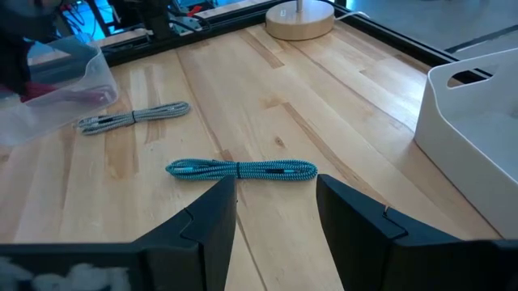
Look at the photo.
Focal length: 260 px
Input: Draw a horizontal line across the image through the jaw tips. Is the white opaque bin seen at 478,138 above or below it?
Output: Above
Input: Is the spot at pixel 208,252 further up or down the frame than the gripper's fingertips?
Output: Down
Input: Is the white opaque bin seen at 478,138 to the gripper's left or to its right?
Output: Right
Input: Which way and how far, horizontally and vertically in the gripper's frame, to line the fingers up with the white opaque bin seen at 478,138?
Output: Right 9.5 inches, down 1.7 inches
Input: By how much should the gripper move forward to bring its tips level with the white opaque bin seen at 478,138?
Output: Roughly 7.2 inches
